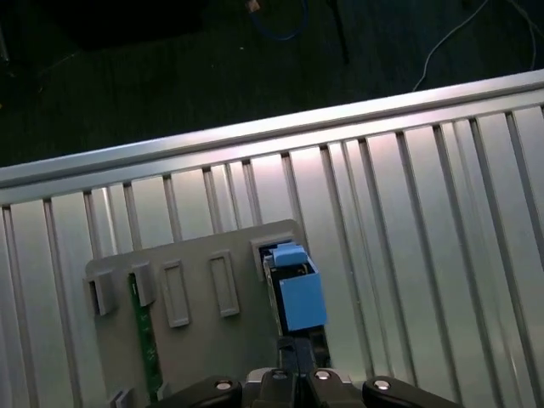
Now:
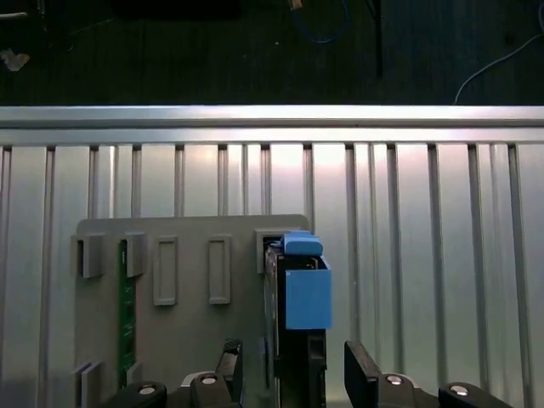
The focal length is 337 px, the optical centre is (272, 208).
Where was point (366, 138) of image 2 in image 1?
[338, 136]
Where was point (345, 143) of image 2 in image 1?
[319, 145]
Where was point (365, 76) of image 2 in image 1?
[333, 65]
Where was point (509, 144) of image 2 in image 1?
[470, 118]
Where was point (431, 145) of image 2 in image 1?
[399, 133]
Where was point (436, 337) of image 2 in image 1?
[434, 307]
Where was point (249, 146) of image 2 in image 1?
[231, 164]
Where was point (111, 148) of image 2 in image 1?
[103, 189]
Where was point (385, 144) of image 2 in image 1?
[356, 139]
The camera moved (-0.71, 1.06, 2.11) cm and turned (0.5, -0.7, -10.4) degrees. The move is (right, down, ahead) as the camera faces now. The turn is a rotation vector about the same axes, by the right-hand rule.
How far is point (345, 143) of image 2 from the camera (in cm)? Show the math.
In image 1: (319, 145)
Lens distortion: small
Corrected for the turn = (319, 145) rotated by (-0.5, 0.7, 10.4) degrees = (333, 158)
Shift in y = 158 - 143 = 15 px
Pixels from centre = 158 - 208 = -50 px
Depth = (focal length × move down - pixels from centre × move ahead) / shift = (337 × 1.06 - (-50) × 2.11) / 15 = (357.22 - (-105.5)) / 15 = 462.72 / 15 = 30.8 cm
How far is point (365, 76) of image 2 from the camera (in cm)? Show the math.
In image 1: (333, 65)
Lens distortion: small
Corrected for the turn = (333, 65) rotated by (-0.5, 0.7, 10.4) degrees = (362, 82)
Shift in y = 82 - 76 = 6 px, too small to triangulate
Estimated depth ≈ 119.6 cm
